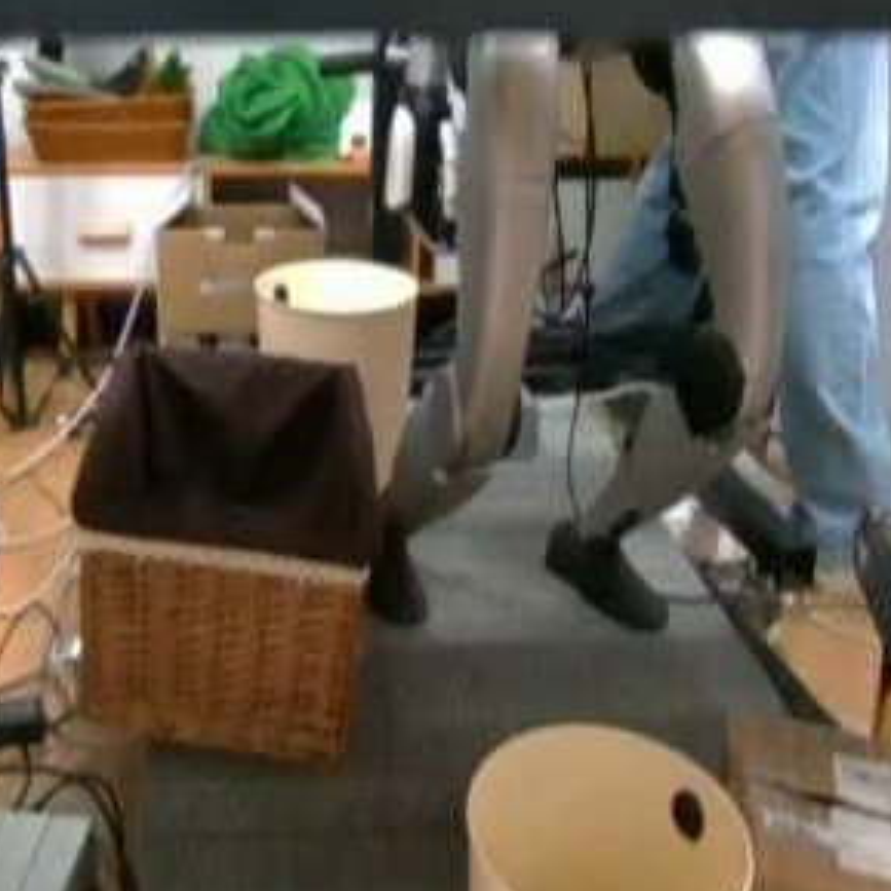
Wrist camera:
The wicker basket at pixel (217, 645) length? (Unit: centimeters) A rough figure will do. Maybe 30 cm.
Of the two, the wicker basket at pixel (217, 645) and the cream plastic bucket at pixel (608, 846), which is closest to the camera? Going with the cream plastic bucket.
The cream plastic bucket at pixel (608, 846) from the wicker basket at pixel (217, 645), distance? (Unit: centimeters) A rough figure will do. My estimate is 43 cm.
